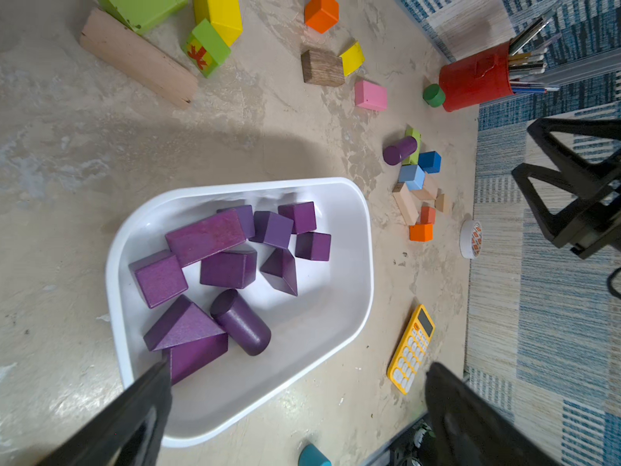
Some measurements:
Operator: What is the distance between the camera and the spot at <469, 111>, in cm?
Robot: 64.0 cm.
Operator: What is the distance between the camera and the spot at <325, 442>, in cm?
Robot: 35.3 cm.
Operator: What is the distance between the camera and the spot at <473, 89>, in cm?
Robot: 50.0 cm.
